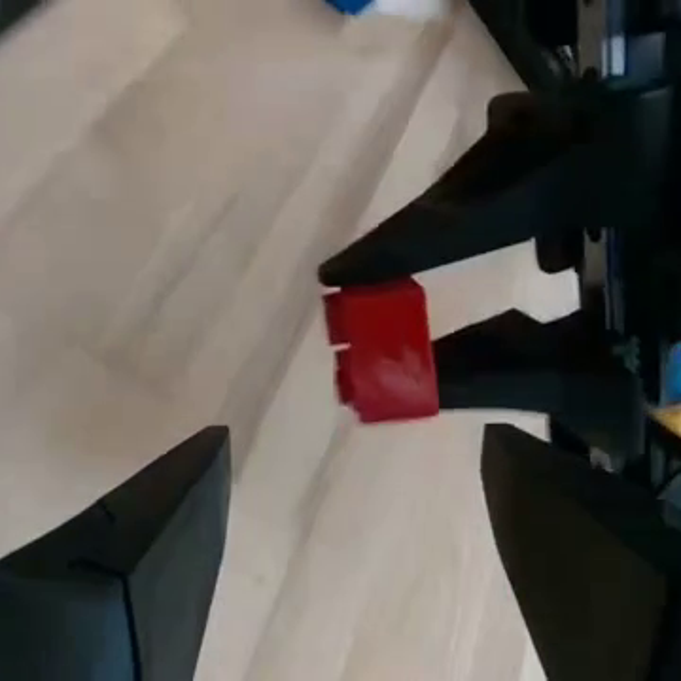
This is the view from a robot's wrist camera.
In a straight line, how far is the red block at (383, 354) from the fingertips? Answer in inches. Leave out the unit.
1.6
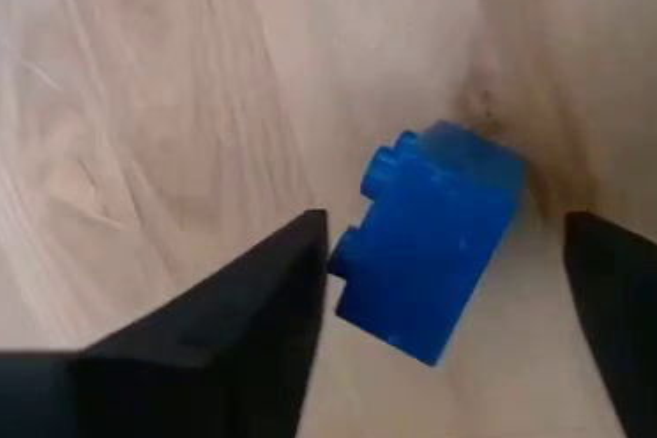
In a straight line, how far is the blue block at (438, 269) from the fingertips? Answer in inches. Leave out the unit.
0.6
